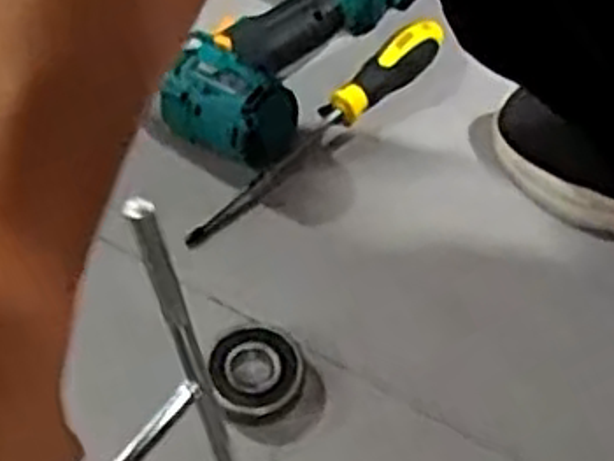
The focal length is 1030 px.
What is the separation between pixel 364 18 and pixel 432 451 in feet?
1.076

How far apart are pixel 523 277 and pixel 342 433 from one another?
0.158m

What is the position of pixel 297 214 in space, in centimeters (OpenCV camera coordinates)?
(-0.6, -1.0, 68.0)

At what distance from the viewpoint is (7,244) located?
9.43 inches

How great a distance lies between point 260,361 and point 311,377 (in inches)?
1.27

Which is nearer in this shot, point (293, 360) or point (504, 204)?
point (293, 360)

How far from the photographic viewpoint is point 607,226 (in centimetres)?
67.2

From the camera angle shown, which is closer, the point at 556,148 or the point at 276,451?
the point at 276,451

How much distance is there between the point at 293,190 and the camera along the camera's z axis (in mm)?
691

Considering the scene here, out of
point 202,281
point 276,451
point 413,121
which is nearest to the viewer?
point 276,451

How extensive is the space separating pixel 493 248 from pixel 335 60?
0.631 feet

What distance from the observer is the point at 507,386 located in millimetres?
620

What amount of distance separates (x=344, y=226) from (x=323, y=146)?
0.067 meters

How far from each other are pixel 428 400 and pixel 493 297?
0.084 meters

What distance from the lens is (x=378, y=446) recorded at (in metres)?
0.597

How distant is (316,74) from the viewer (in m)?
0.760

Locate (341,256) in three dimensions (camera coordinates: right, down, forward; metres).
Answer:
(0.022, 0.017, 0.665)

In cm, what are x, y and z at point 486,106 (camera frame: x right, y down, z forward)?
(12.6, -8.8, 73.3)

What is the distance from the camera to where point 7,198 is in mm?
236

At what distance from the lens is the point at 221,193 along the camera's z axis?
0.681 meters

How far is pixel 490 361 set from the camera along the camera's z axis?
2.063 feet

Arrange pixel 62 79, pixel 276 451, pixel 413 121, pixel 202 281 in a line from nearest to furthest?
1. pixel 62 79
2. pixel 276 451
3. pixel 202 281
4. pixel 413 121

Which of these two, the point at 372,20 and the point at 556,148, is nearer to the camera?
the point at 556,148
